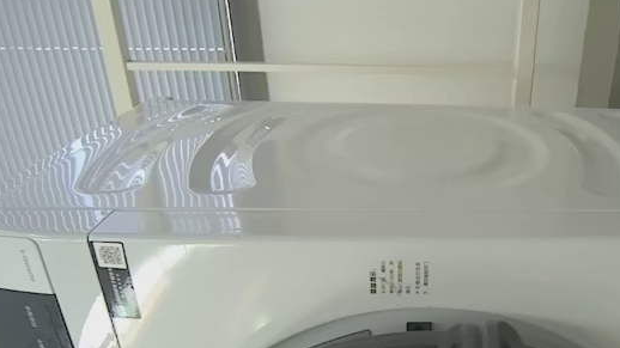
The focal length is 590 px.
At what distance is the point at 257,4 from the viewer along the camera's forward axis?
1.167m

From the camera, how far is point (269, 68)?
46.32 inches

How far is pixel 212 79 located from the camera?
122.2 cm

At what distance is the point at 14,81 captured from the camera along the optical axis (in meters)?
1.354

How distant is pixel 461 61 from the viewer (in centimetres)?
113.2
